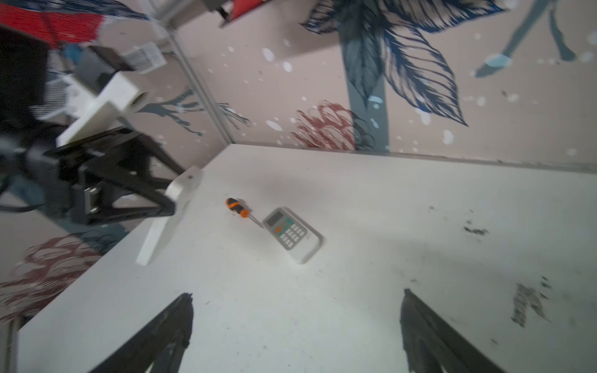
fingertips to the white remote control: 28.1 centimetres
